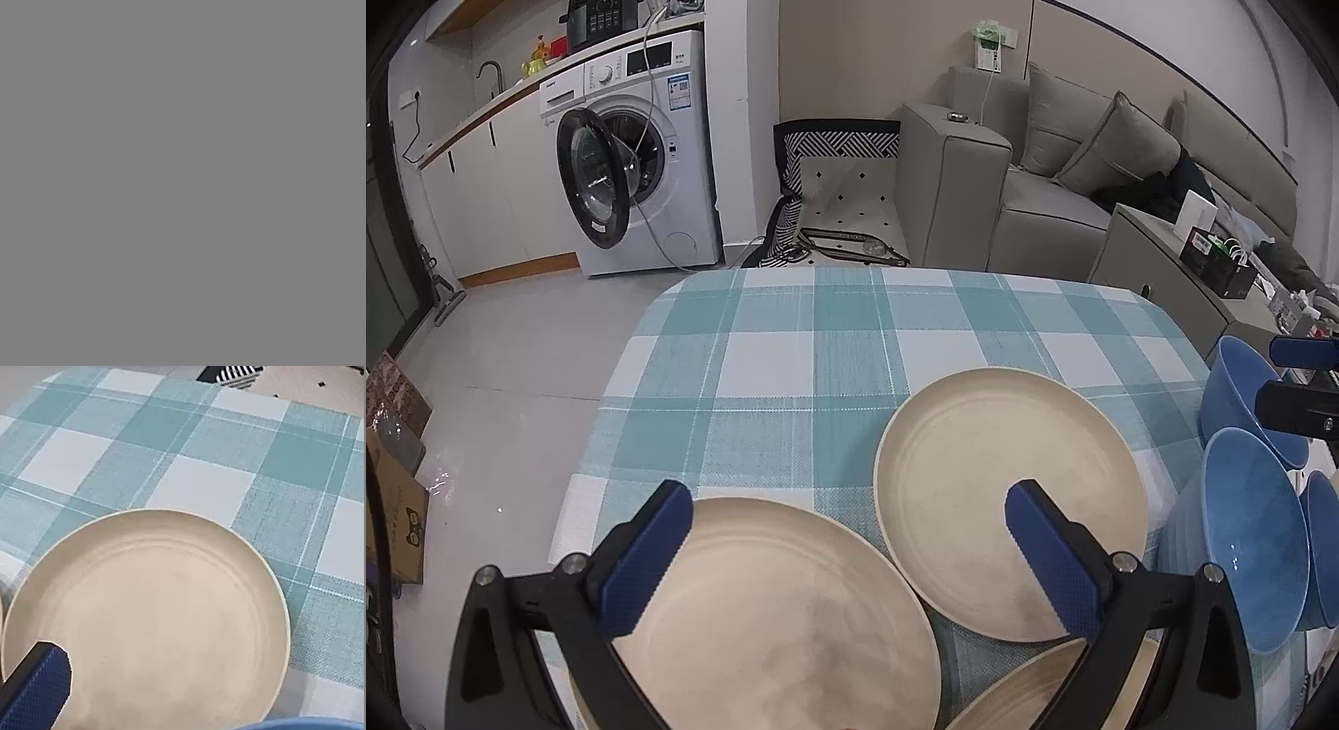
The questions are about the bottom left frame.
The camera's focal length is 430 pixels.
What's the z-distance of the spot at pixel [315, 595] from the camera?
Answer: 29.2 centimeters
Say the depth of the spot at pixel [64, 377].
Answer: 50.5 centimeters
depth check: the spot at pixel [343, 463] beyond the spot at pixel [100, 426]? Answer yes or no.
Answer: no
